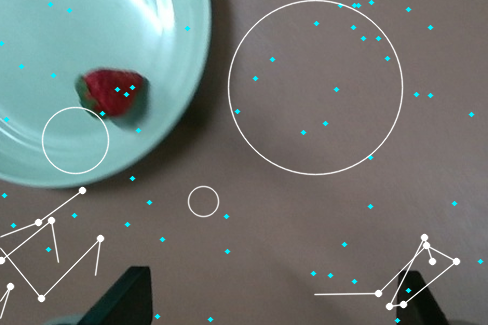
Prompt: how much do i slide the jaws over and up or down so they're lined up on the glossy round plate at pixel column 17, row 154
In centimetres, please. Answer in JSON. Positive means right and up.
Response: {"right_cm": -16.9, "up_cm": 4.1}

